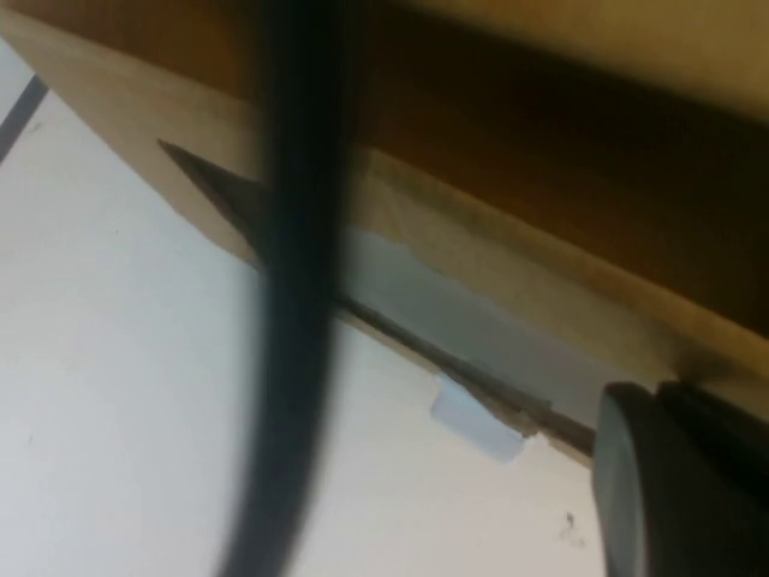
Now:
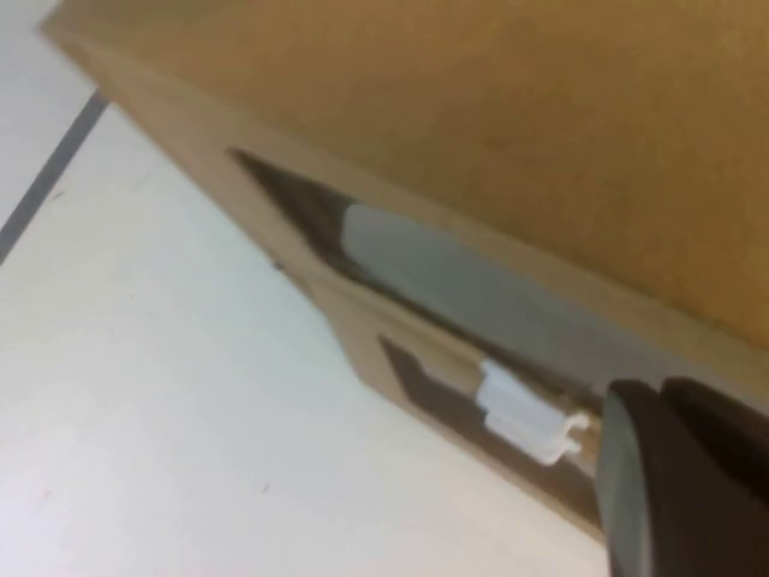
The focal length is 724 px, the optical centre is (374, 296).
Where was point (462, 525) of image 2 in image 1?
[459, 452]
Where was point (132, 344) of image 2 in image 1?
[111, 284]
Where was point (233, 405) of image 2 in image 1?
[220, 342]
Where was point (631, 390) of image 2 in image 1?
on the gripper
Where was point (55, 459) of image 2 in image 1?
[34, 402]
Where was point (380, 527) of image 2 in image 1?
[376, 456]
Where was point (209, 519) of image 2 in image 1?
[200, 456]
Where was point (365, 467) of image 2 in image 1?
[360, 398]
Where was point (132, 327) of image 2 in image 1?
[110, 267]
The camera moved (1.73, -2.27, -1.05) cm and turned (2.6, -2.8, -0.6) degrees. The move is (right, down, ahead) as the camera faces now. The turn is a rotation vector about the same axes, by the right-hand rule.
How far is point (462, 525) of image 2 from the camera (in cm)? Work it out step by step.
Match in image 1: (459, 452)
Lens distortion: small
With the camera's turn undone = (459, 452) rotated by (-2.6, 2.8, 0.6) degrees = (494, 489)
Shift in y = 489 - 525 = -36 px
Pixels from centre = 489 - 296 = 193 px
Depth = (focal length × move down - pixels from centre × move ahead) / shift = (724 × (-2.27) - 193 × (-1.05)) / (-36) = (-1643.48 - (-202.65)) / (-36) = -1440.83 / (-36) = 40.0 cm
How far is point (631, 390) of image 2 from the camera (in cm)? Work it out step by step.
Match in image 1: it moves with the camera, so can't triangulate
Depth ≈ 10.9 cm
